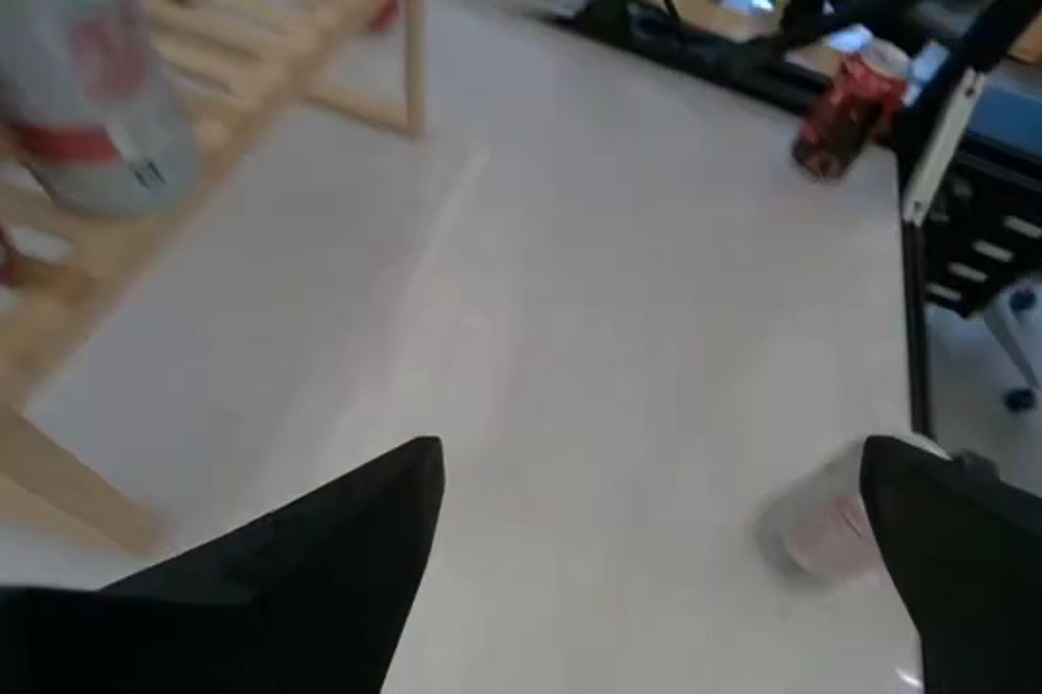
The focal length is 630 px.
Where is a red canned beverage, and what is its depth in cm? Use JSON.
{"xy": [855, 108], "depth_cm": 56.7}
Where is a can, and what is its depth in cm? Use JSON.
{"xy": [83, 103], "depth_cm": 20.3}
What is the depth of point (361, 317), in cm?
44.3
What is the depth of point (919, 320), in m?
0.568
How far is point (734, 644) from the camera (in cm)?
38.4
